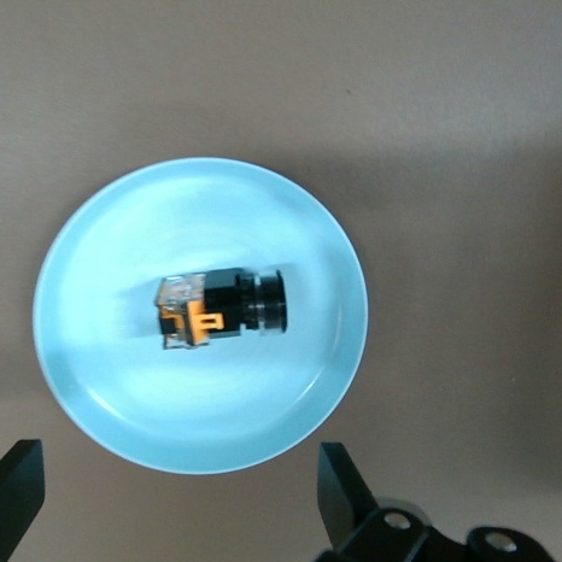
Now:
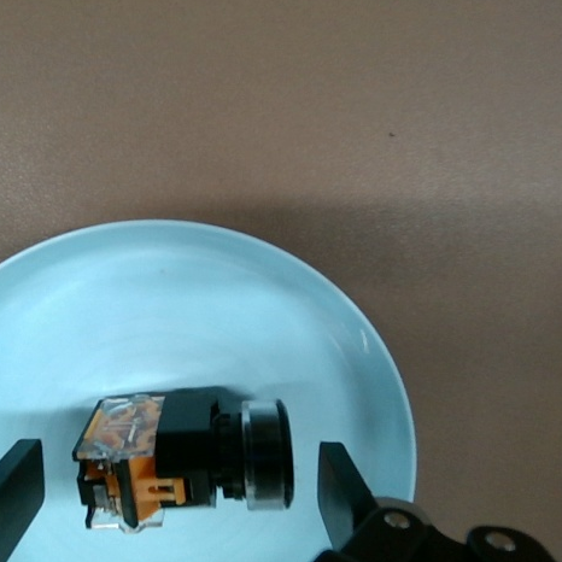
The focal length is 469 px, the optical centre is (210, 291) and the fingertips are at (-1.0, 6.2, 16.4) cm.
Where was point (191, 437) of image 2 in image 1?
[224, 290]
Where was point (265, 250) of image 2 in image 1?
[266, 174]
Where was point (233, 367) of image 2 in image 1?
[248, 254]
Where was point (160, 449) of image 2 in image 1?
[207, 297]
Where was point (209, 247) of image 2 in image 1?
[229, 175]
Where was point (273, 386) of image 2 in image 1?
[274, 265]
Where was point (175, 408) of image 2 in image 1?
[213, 276]
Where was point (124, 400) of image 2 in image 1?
[179, 277]
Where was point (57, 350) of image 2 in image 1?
[134, 247]
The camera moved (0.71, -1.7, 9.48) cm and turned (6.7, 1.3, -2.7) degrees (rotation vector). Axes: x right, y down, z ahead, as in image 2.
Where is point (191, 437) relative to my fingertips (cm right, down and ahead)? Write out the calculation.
In image 1: (224, 290)
Lens distortion: small
With the camera's turn undone = (224, 290) rotated by (-6.7, -1.3, 2.7) degrees = (212, 345)
Parallax in y = 345 - 437 = -92 px
Pixels from centre = 345 - 291 = 54 px
Depth = (focal length · move down - pixels from centre · move ahead) / parallax = (469 · (-1.7) - 54 · 9.48) / (-92) = (-797.3 - 511.92) / (-92) = -1309.22 / (-92) = 14.2 cm
Right of the camera = (x - centre x) · depth / focal length = (191 - 210) · 14.2 / 469 = -0.6 cm
Down from the camera = (y - centre y) · depth / focal length = (437 - 291) · 14.2 / 469 = 4.4 cm
From the fingertips = (right, down, depth) - fingertips = (-0.6, 4.4, 14.2) - (-1.0, 6.2, 16.4) = (0.4, -1.8, -2.2) cm
Is that point where the fingertips would close? no
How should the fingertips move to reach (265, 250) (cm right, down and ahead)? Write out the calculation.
In image 1: (266, 174)
Lens distortion: small, but there's too little parallax to triangulate reliably
Depth ≈ 15.8 cm
Right of the camera = (x - centre x) · depth / focal length = (265 - 210) · 15.8 / 469 = 1.9 cm
Down from the camera = (y - centre y) · depth / focal length = (250 - 291) · 15.8 / 469 = -1.4 cm
From the fingertips = (right, down, depth) - fingertips = (1.9, -1.4, 15.8) - (-1.0, 6.2, 16.4) = (2.9, -7.6, -0.6) cm
Is that point where the fingertips would close? no
